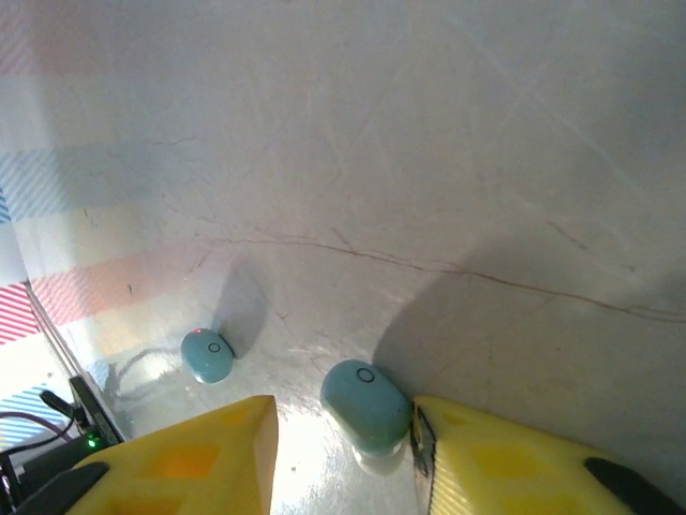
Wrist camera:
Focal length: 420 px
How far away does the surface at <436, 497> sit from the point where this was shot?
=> 0.072 m
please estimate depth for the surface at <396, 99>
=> 0.076 m
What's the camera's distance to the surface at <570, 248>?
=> 0.062 m
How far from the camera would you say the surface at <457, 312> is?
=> 0.079 m
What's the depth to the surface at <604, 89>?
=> 0.054 m
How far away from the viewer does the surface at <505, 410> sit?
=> 0.078 m
